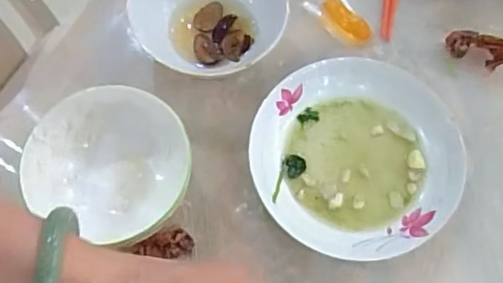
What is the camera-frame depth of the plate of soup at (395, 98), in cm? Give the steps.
Edge pixels: (248, 158), (466, 158)
Actual size parallel to the image plane: about 18.2 cm
Apparent size = 466 - 248 = 218 px
Focal length: about 570 px
Distance = focal length * actual size / apparent size = 570 * 18.2 / 218 = 47.6 cm
